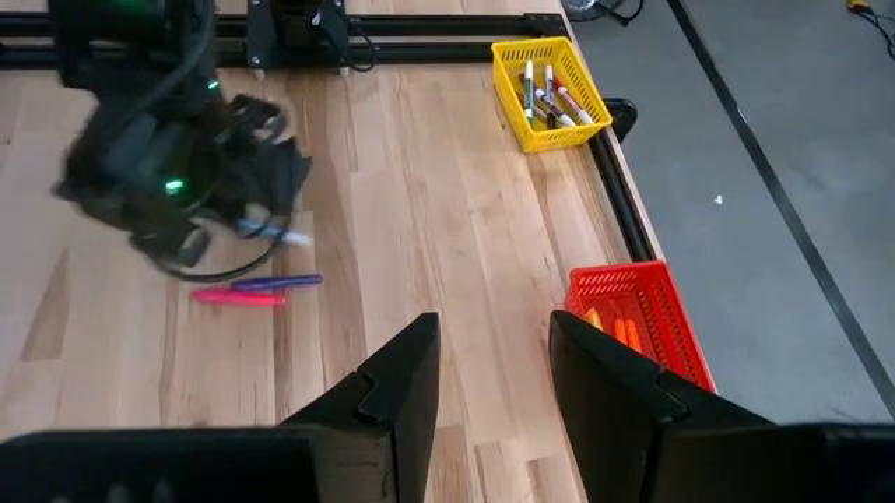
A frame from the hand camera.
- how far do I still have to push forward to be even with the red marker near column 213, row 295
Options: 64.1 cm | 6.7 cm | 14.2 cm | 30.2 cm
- 30.2 cm
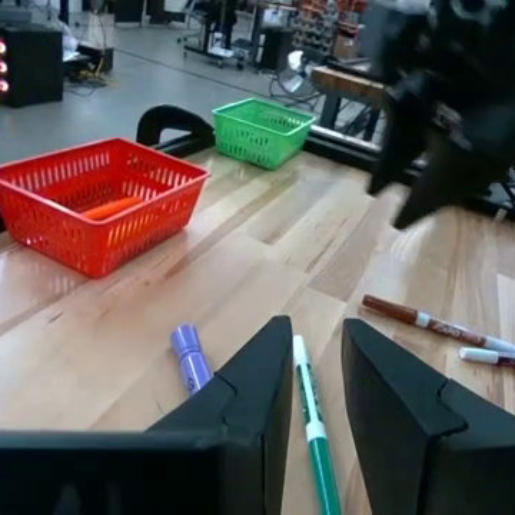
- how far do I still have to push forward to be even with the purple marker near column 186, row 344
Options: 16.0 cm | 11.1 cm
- 16.0 cm
